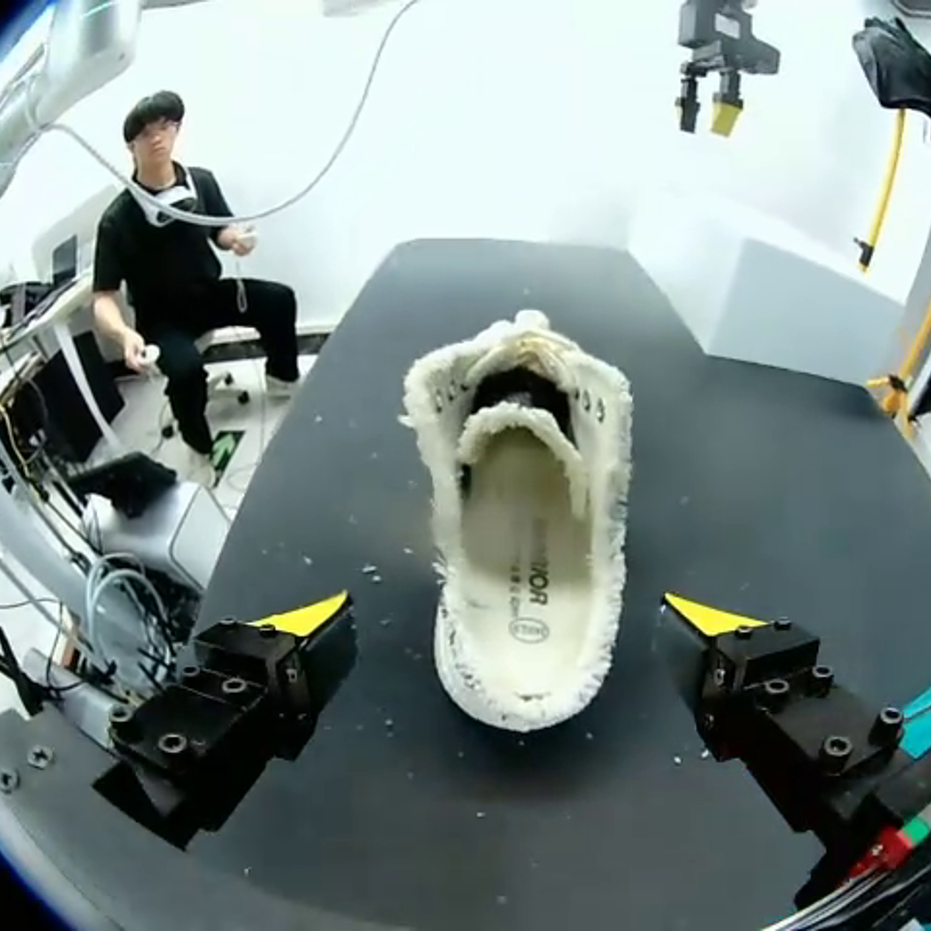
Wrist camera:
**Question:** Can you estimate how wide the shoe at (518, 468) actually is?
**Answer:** approximately 7.7 centimetres

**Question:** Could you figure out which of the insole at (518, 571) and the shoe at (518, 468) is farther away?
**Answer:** the shoe

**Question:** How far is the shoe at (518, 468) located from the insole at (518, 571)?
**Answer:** approximately 5.8 centimetres

